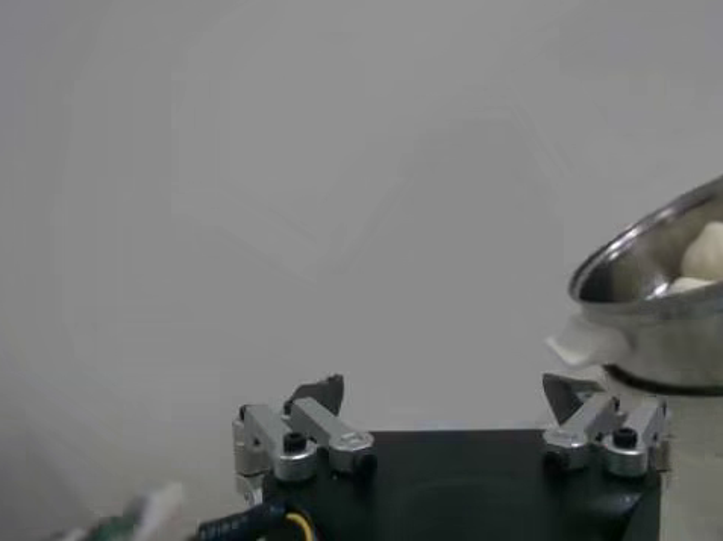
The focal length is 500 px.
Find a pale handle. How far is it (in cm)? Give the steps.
Pixel: (590, 344)
Opposite edges: (568, 364), (606, 327)
Span in pixels = √((606 − 568)² + (364 − 327)²) = 53 px
Physical span ≈ 4.0 cm
Distance = focal length × physical span / span in pixels = 500 × 4.0 / 53 = 37.7 cm
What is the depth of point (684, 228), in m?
0.52
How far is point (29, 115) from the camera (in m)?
0.69
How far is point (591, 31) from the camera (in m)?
0.66
